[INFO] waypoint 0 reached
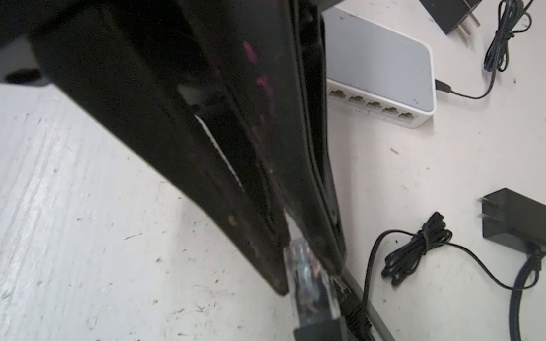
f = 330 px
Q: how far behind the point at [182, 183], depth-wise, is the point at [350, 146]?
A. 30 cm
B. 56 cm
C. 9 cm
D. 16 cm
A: D
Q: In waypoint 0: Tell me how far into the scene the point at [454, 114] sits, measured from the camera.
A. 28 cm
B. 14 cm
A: A
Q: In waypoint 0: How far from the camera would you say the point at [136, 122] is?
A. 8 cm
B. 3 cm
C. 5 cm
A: A
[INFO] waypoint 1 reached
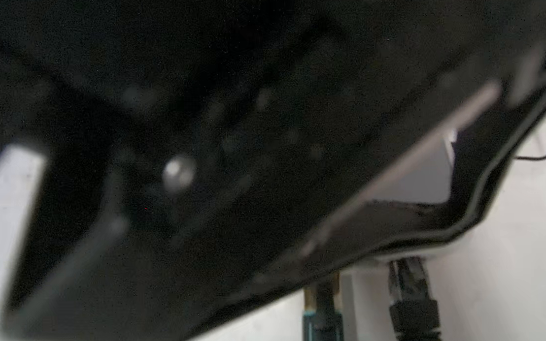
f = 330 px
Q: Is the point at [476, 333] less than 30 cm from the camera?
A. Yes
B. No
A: A
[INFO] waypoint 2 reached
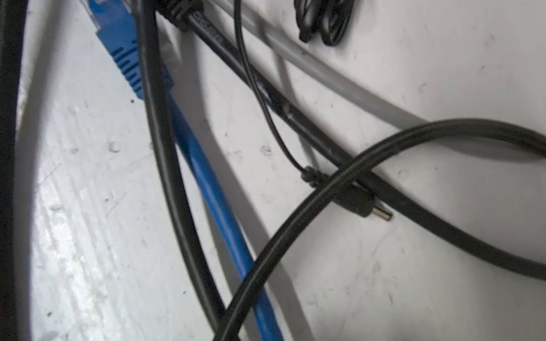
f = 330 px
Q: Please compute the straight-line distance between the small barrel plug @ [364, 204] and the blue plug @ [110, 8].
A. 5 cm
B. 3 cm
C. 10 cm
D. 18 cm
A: C
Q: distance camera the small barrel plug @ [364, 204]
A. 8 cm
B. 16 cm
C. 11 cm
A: C
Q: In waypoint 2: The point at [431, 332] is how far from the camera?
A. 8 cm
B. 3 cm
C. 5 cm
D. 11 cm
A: D
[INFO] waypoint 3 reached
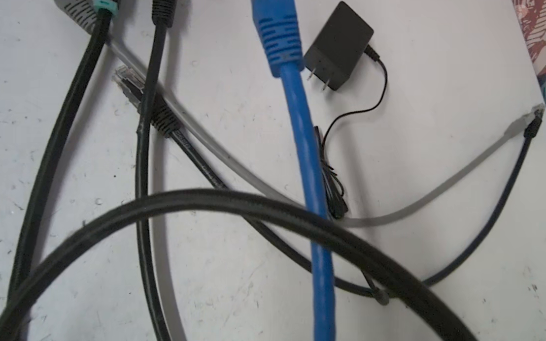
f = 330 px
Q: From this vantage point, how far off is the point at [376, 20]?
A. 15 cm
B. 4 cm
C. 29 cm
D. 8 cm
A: C
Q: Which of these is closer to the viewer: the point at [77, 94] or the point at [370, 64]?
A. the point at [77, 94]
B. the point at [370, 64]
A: A
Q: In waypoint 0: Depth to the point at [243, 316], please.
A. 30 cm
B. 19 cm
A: B
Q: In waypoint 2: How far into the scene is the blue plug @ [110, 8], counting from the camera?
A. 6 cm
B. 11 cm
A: B
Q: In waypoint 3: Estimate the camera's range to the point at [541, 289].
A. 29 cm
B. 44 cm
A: A
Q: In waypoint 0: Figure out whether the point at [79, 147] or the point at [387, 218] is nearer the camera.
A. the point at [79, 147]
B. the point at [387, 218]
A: A
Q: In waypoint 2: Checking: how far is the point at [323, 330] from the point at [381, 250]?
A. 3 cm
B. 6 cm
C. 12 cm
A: A
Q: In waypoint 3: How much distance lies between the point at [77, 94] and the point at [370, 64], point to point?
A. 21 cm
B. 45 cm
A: A
